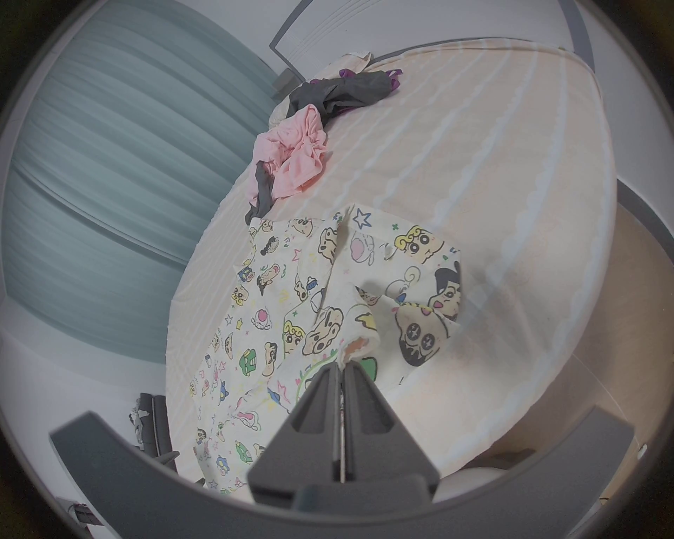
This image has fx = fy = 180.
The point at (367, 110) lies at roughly 0.355m from the camera.
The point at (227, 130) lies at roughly 1.035m from the camera.
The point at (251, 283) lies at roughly 0.334m from the camera.
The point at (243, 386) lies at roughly 0.251m from the camera.
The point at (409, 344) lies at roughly 0.119m from the camera.
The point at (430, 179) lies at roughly 0.192m from the camera.
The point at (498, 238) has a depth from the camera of 0.128m.
